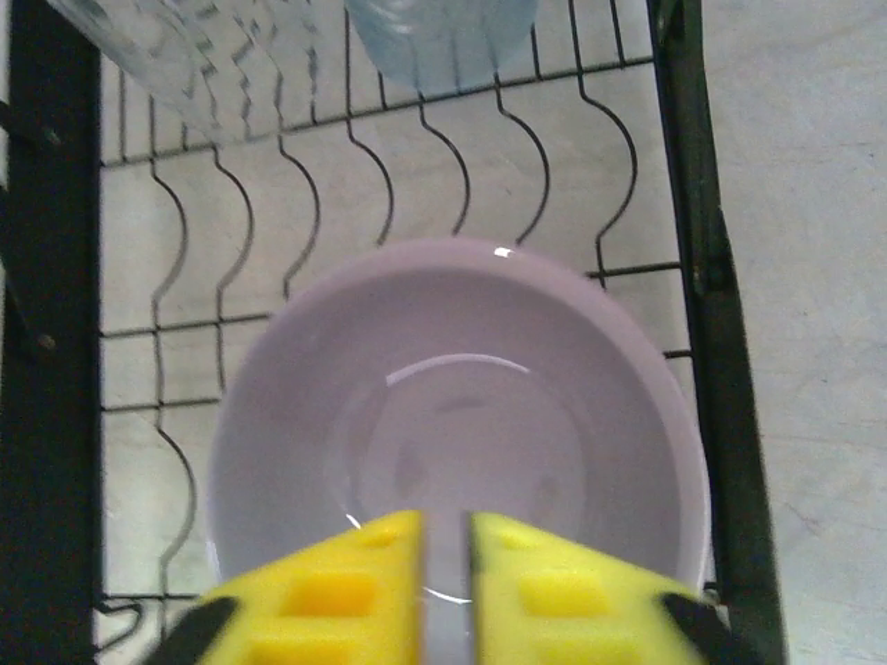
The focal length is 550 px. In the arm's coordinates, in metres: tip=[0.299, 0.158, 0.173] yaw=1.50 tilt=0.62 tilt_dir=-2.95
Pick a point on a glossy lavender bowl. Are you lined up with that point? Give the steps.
Glossy lavender bowl: pixel (448, 377)
Going straight down, the gripper lands at: (505, 463)
Error right in the image ≈ -0.024 m
Error up in the image ≈ 0.036 m
Image right, in the arm's axes = (cos(yaw), sin(yaw)) = (cos(1.50), sin(1.50)) = (0.071, 0.997)
Image up, in the arm's axes = (-sin(yaw), cos(yaw)) = (-0.997, 0.071)
Move = error right × image right + error up × image up = -0.024 × (0.071, 0.997) + 0.036 × (-0.997, 0.071) = (-0.038, -0.021) m
Goal = tip + move = (0.299, 0.158) + (-0.038, -0.021) = (0.261, 0.137) m
Distance to move = √((-0.038)² + (-0.021)²) = 0.043 m
Lined up (within 0.02 m)? 0.043 ≥ 0.02, so no
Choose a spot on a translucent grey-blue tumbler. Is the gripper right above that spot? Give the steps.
Translucent grey-blue tumbler: pixel (438, 47)
Going straight down, the gripper lands at: (505, 463)
Error right in the image ≈ -0.024 m
Error up in the image ≈ 0.180 m
Image right, in the arm's axes = (cos(yaw), sin(yaw)) = (cos(1.50), sin(1.50)) = (0.071, 0.997)
Image up, in the arm's axes = (-sin(yaw), cos(yaw)) = (-0.997, 0.071)
Move = error right × image right + error up × image up = -0.024 × (0.071, 0.997) + 0.180 × (-0.997, 0.071) = (-0.181, -0.011) m
Goal = tip + move = (0.299, 0.158) + (-0.181, -0.011) = (0.118, 0.147) m
Distance to move = √((-0.181)² + (-0.011)²) = 0.181 m
Lined up (within 0.02 m)? 0.181 ≥ 0.02, so no
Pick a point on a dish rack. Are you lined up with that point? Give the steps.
Dish rack: pixel (125, 340)
Going straight down, the gripper lands at: (505, 463)
Error right in the image ≈ -0.191 m
Error up in the image ≈ 0.059 m
Image right, in the arm's axes = (cos(yaw), sin(yaw)) = (cos(1.50), sin(1.50)) = (0.071, 0.997)
Image up, in the arm's axes = (-sin(yaw), cos(yaw)) = (-0.997, 0.071)
Move = error right × image right + error up × image up = -0.191 × (0.071, 0.997) + 0.059 × (-0.997, 0.071) = (-0.072, -0.186) m
Goal = tip + move = (0.299, 0.158) + (-0.072, -0.186) = (0.227, -0.028) m
Distance to move = √((-0.072)² + (-0.186)²) = 0.199 m
Lined up (within 0.02 m)? 0.199 ≥ 0.02, so no
